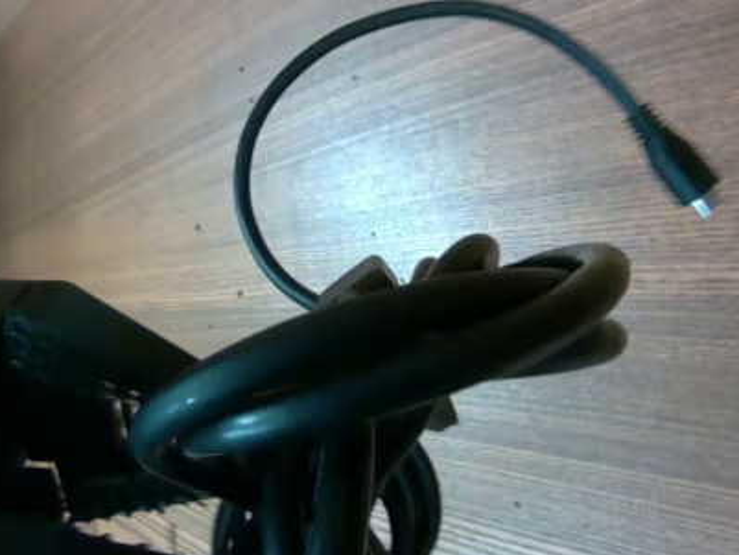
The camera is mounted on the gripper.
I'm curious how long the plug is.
Around 5.5 centimetres long.
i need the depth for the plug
I'd estimate 26.0 centimetres.
